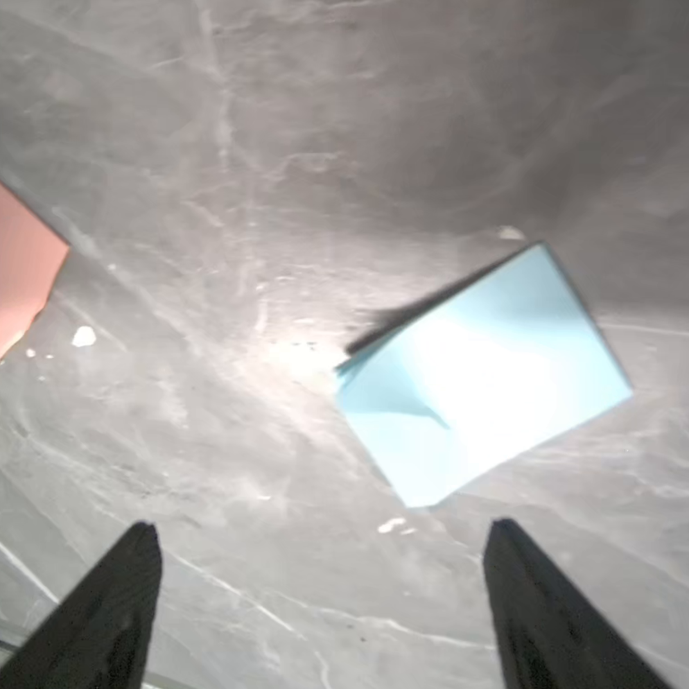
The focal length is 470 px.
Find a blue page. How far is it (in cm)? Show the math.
Pixel: (500, 367)
Edges: (369, 450), (589, 316)
Size in pixels = sqrt((589 - 369)^2 + (450 - 316)^2) = 258 px
Actual size: about 8.2 cm
Distance from the camera = focal length * actual size / size in pixels = 470 * 8.2 / 258 = 14.9 cm
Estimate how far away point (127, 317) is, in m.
0.19
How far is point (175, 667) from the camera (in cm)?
24.6
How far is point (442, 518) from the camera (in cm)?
16.8
